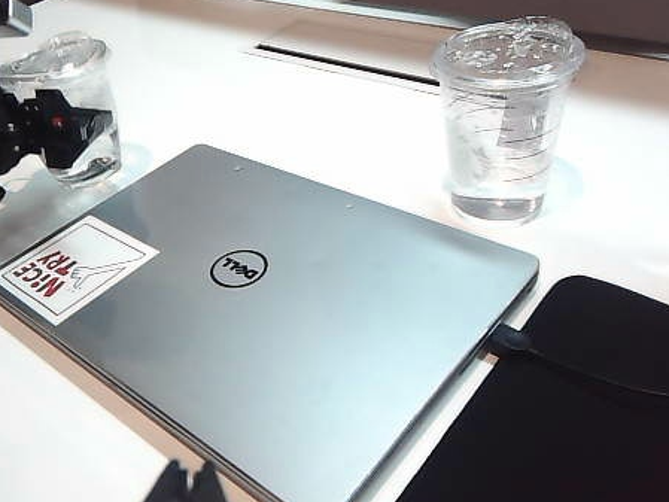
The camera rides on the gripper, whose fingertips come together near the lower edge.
How far are the tips of the gripper jaws from the white sticker at x=70, y=273?
around 41.4 cm
